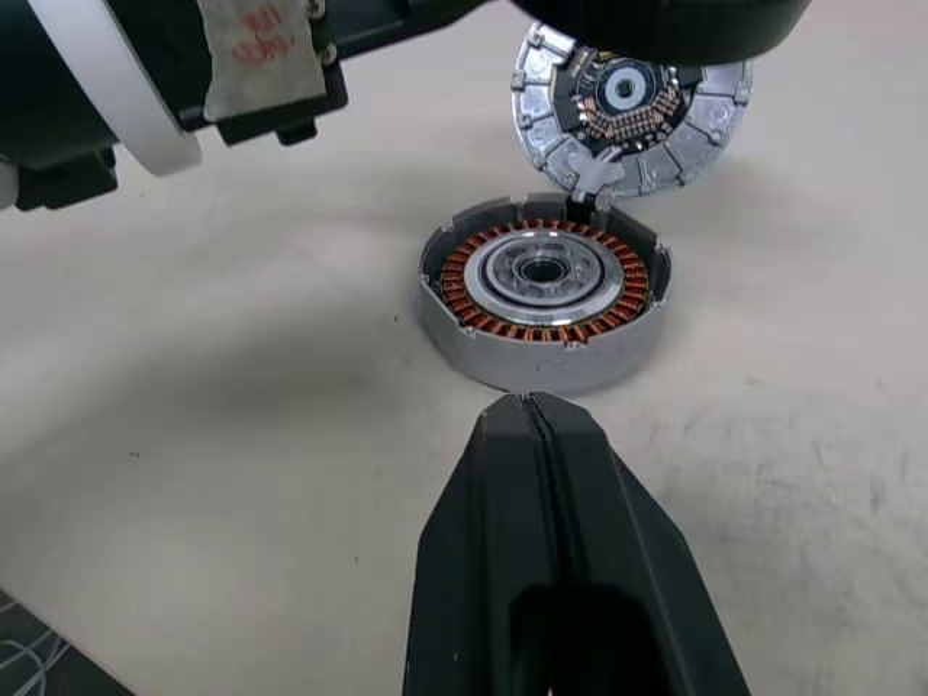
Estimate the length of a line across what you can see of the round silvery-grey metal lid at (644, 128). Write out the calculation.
True size ≈ 8.7 cm
Opposite edges: (513, 105), (727, 143)
Size in pixels = √((727 - 513)² + (143 - 105)²) = 217 px
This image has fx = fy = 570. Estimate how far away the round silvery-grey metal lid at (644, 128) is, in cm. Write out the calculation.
Distance from the camera = focal length · true size / size in pixels = 570 · 8.7 / 217 = 22.9 cm
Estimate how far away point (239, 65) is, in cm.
10.3
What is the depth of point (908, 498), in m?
0.164
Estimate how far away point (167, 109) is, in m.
0.106
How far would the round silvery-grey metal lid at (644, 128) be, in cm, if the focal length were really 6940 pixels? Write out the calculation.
Distance from the camera = focal length · true size / size in pixels = 6940 · 8.7 / 217 = 278.2 cm
